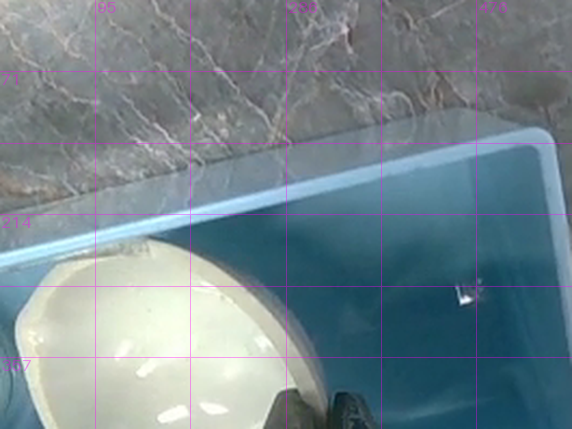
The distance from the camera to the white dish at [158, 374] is 16cm.
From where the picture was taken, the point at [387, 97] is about 19cm away.
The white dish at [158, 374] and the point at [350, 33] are 8cm apart.
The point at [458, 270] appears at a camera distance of 19cm.
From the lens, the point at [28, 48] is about 19cm away.
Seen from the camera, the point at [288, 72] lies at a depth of 18cm.
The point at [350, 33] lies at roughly 18cm from the camera.
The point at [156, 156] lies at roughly 19cm from the camera.
